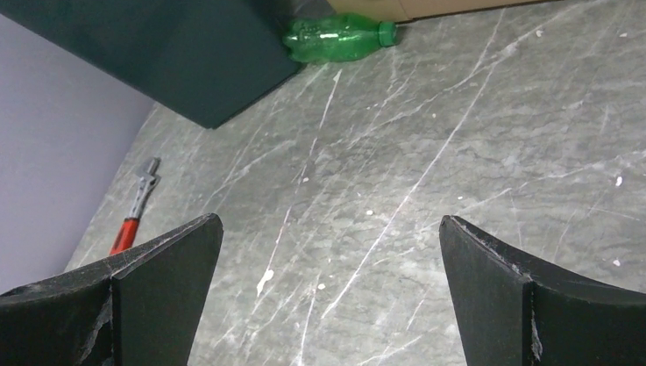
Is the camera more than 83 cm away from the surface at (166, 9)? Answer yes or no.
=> No.
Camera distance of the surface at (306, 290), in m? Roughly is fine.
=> Roughly 0.42 m.
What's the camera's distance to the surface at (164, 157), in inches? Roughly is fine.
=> Roughly 28 in.
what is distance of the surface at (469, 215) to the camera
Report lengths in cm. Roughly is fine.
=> Roughly 35 cm.
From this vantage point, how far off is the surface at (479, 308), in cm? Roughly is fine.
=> Roughly 10 cm.
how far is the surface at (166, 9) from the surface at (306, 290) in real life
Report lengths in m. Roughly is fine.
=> Roughly 0.38 m.
